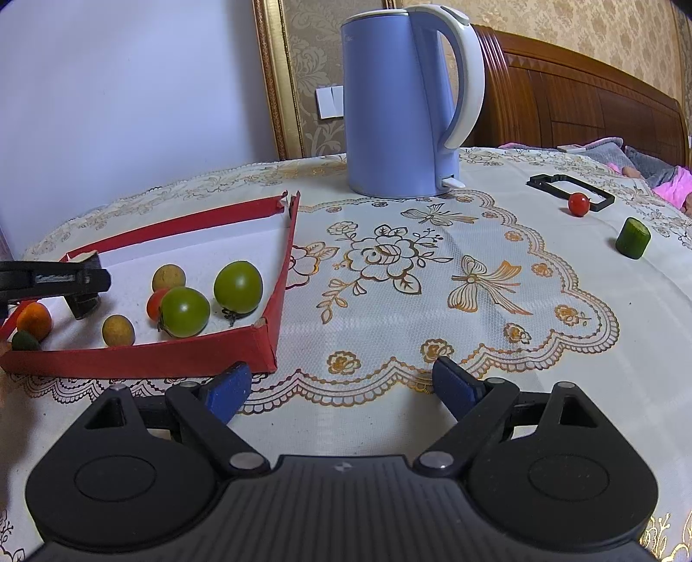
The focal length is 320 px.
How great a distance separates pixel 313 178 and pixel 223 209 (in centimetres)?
20.0

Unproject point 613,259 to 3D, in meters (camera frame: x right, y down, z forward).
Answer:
(0.242, -0.026, 0.214)

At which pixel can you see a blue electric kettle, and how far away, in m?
[400, 104], 0.302 m

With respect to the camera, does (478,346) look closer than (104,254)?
Yes

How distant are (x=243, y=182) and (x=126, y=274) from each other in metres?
0.276

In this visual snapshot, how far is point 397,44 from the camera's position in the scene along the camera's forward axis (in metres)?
0.266

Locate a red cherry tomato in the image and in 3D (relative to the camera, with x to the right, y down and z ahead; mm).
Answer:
[578, 204], at (261, -93, 279)

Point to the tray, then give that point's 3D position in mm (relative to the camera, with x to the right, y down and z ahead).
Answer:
(143, 357), at (-113, 39, 155)

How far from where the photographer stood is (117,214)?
50.9cm

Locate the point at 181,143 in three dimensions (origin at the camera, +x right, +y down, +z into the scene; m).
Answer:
(-0.482, -0.434, 0.811)

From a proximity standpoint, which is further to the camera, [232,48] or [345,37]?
[232,48]

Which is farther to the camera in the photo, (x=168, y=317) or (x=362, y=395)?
(x=168, y=317)

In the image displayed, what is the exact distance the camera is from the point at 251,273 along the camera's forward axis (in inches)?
7.99

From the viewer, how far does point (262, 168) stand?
0.572m

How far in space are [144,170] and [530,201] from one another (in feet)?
3.313

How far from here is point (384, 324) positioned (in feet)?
0.637

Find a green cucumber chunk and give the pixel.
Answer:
[632, 238]

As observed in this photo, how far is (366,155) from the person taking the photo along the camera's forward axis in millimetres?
351

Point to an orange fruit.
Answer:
[35,320]

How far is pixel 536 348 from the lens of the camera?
0.158m

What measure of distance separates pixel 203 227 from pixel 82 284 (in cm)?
16.7

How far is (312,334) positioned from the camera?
19.4cm
